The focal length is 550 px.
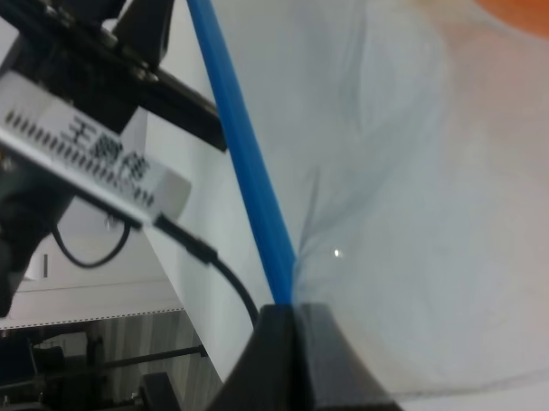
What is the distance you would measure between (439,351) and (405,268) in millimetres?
46

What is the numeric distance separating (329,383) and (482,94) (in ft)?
0.661

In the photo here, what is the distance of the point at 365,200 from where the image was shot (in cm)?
32.8

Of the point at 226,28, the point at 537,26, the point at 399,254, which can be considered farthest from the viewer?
the point at 226,28

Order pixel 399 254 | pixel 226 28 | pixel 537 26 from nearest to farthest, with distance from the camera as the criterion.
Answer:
pixel 537 26 < pixel 399 254 < pixel 226 28

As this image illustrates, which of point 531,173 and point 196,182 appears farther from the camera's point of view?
point 196,182

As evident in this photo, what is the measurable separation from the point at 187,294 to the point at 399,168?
1.213 feet

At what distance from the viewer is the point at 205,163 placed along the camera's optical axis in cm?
53.8

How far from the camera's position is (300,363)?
101 millimetres

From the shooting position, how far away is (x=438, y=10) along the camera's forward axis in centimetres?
26.8

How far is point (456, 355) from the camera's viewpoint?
0.907 ft

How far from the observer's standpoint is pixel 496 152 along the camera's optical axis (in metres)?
0.246

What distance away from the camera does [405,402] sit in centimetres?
30.1

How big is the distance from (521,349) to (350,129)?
15.9 cm

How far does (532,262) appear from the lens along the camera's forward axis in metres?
0.233

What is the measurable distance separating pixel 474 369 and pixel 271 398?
0.216 meters

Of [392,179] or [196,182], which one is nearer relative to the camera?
[392,179]

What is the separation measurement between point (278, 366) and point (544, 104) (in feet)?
0.596

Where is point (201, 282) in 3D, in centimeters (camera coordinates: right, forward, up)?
(-7.6, 57.4, -8.0)

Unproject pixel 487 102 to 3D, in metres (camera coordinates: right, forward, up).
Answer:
(0.096, 0.249, 0.046)

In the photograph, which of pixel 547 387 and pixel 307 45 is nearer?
pixel 547 387

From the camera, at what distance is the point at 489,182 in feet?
0.827

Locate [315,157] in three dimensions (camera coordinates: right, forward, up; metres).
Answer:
(0.027, 0.371, 0.032)
